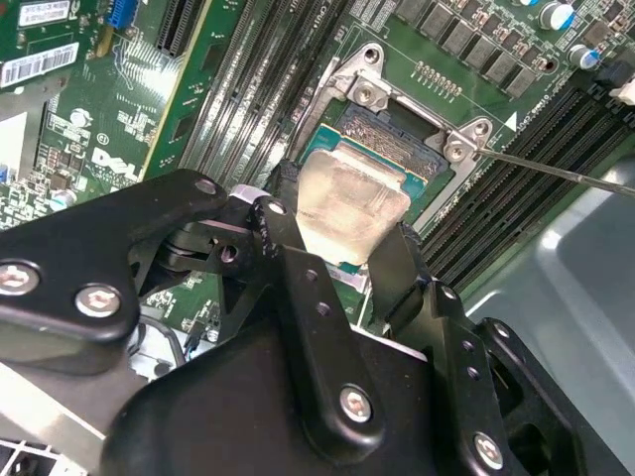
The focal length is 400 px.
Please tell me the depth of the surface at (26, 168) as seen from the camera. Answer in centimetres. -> It's about 17.7 centimeters away.
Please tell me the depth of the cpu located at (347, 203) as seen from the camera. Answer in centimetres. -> It's about 14.5 centimeters away.
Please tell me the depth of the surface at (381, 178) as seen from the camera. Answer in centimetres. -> It's about 14.1 centimeters away.
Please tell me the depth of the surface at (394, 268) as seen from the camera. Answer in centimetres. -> It's about 14.1 centimeters away.
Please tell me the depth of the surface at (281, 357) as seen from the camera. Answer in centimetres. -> It's about 7.1 centimeters away.
